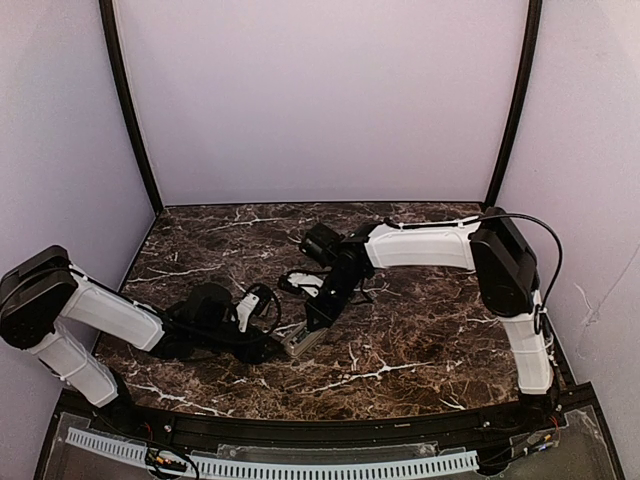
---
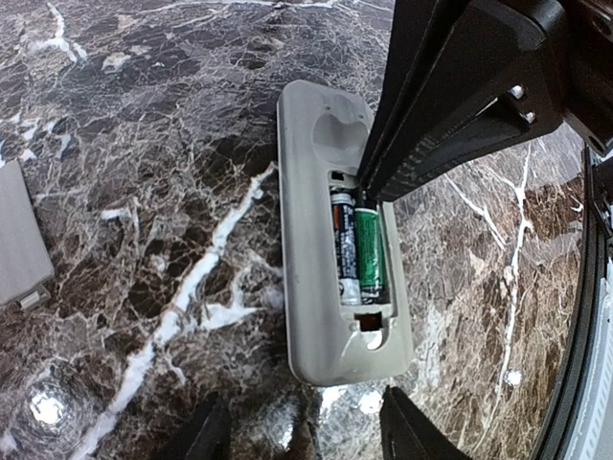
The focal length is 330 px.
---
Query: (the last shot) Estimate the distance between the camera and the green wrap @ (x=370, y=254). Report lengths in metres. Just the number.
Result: 0.117
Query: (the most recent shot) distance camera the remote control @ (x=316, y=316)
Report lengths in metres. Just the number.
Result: 0.104
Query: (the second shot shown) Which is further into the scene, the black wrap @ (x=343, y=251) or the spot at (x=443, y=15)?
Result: black wrap @ (x=343, y=251)
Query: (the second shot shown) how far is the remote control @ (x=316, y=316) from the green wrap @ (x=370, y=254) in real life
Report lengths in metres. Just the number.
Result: 0.031
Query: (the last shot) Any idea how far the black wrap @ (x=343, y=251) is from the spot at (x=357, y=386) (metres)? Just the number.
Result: 0.056
